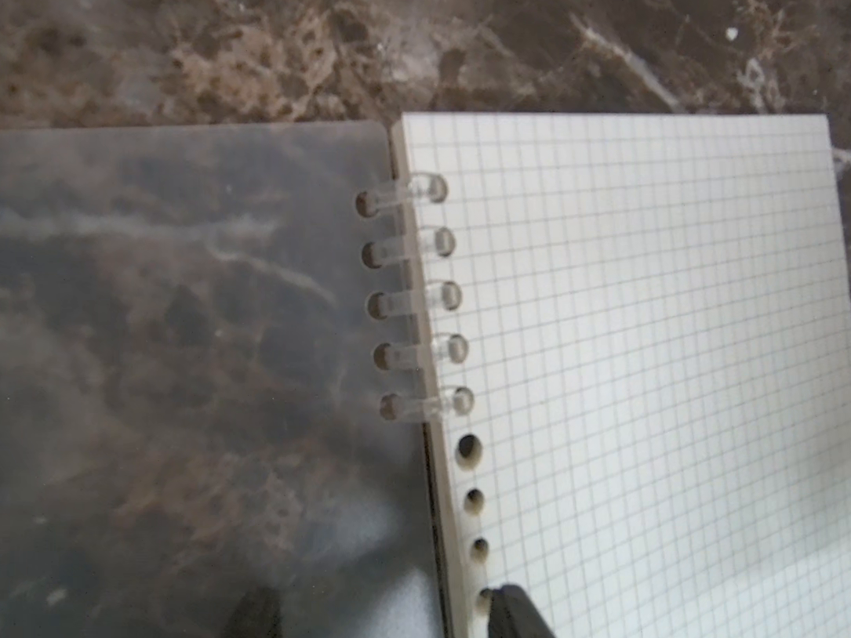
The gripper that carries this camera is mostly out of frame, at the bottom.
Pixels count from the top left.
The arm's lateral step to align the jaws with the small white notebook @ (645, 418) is 7 cm right.
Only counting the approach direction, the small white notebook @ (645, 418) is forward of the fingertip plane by 4 cm.
